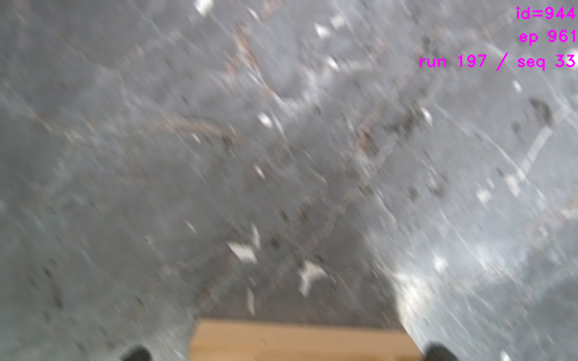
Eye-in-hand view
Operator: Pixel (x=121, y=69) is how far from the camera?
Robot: About 9.8 centimeters.
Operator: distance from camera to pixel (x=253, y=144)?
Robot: Depth: 10.1 centimeters.
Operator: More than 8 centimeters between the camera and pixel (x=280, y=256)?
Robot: yes
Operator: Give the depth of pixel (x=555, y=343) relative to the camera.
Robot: I'd say 11.1 centimeters.
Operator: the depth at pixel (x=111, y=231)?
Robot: It's roughly 10.2 centimeters from the lens.
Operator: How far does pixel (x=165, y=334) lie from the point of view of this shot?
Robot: It's 10.6 centimeters away.
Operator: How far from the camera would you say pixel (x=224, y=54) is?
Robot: Estimated at 9.8 centimeters.
